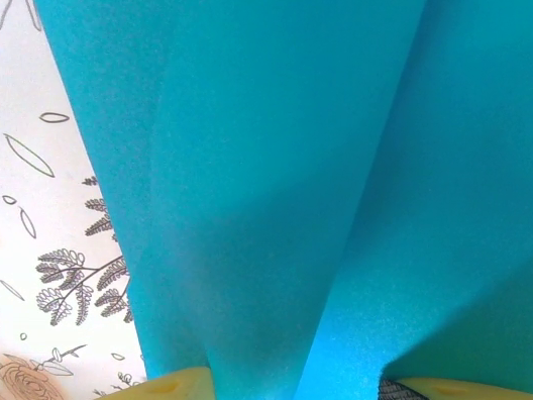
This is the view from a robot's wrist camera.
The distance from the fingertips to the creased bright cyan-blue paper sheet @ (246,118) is 6.2cm.
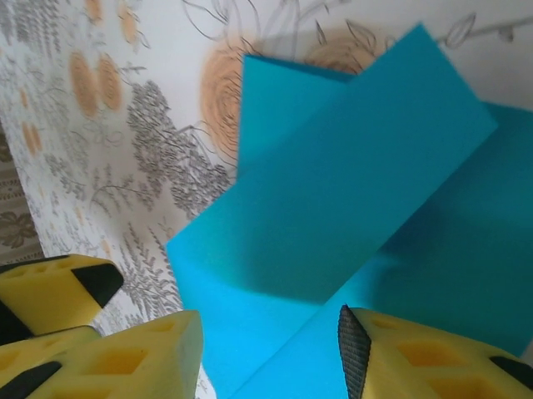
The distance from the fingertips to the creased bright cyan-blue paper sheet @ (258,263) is 1.8cm.
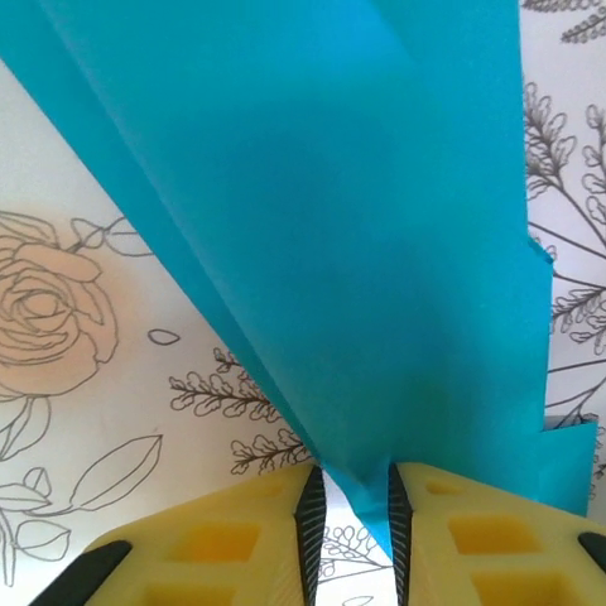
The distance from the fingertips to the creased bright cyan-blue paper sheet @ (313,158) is 6.0cm.
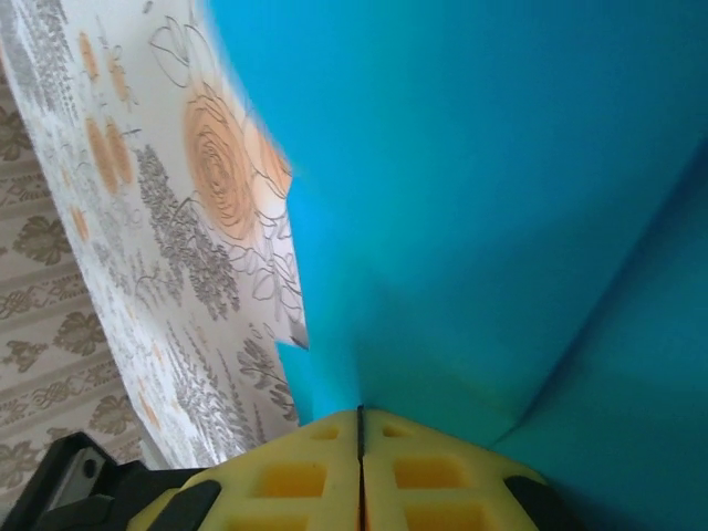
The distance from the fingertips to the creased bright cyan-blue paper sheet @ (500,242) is 5.7cm.
